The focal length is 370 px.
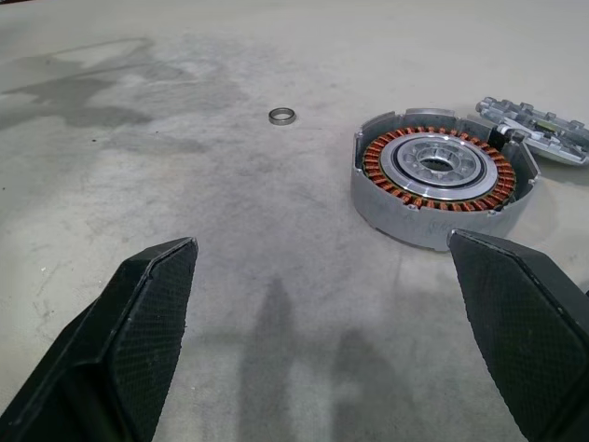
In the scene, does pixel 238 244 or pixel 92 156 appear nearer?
pixel 238 244

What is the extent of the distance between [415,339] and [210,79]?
26.5 cm

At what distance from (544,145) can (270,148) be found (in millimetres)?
162

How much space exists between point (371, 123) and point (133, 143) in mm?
159

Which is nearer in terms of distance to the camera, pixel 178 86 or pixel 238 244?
pixel 238 244

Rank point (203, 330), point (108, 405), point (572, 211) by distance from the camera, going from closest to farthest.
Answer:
point (108, 405) < point (203, 330) < point (572, 211)

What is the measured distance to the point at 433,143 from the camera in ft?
0.696

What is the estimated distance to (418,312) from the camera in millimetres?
156

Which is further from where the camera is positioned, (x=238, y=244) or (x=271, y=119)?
(x=271, y=119)

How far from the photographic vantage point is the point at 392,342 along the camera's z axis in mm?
147

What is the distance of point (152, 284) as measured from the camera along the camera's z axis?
0.235ft

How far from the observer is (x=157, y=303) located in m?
0.074

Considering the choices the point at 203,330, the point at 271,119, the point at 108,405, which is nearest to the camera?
the point at 108,405

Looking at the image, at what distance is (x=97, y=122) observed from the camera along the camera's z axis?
0.271 meters

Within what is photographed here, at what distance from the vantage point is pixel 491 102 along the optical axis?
242 millimetres

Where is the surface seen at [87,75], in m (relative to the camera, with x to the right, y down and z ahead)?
(-0.189, -0.132, 0.331)

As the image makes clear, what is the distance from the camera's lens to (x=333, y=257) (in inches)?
6.96

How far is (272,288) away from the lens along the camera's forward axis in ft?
0.537

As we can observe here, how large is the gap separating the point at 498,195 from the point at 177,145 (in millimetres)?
195

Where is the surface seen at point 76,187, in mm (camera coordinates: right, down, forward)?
(-130, -20, 217)

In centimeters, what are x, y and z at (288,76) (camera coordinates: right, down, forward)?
(-0.5, -12.3, 31.3)

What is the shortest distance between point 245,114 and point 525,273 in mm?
235
